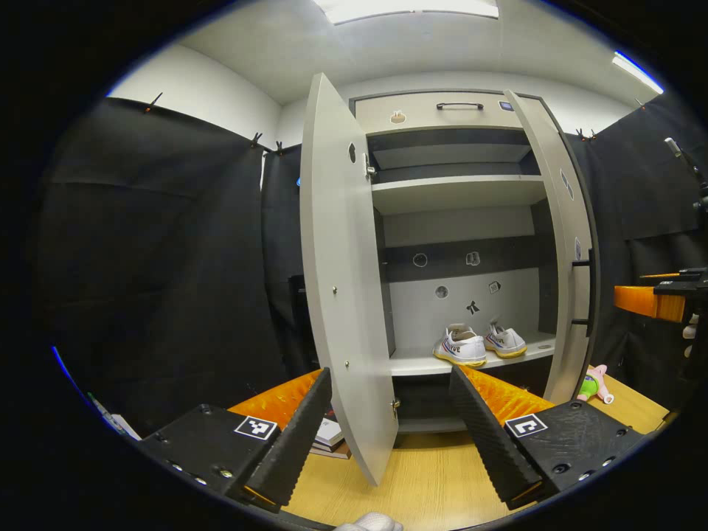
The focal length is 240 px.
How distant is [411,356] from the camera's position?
1.793 feet

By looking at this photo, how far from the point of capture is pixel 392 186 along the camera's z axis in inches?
17.46

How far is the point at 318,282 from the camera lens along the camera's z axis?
8.41 inches

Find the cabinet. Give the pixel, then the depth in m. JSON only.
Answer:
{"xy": [453, 114], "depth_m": 0.382}

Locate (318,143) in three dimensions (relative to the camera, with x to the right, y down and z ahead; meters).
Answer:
(-0.044, -0.150, 0.226)

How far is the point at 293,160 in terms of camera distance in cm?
100.7

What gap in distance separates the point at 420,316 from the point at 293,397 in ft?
2.015

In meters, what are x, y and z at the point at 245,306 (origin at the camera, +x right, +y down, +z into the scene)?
(-0.444, 0.181, 0.875)

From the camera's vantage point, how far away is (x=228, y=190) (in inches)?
33.00

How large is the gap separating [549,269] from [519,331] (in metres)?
0.248

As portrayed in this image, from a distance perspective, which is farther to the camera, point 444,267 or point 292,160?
point 292,160

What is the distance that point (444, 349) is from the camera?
46.5cm

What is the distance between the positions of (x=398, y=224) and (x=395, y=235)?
40mm

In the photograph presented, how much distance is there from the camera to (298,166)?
1.003m

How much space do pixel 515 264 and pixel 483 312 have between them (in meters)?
0.196

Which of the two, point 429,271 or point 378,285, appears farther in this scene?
point 429,271

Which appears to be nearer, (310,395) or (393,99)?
(310,395)

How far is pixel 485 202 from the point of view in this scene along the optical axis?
1.827 feet
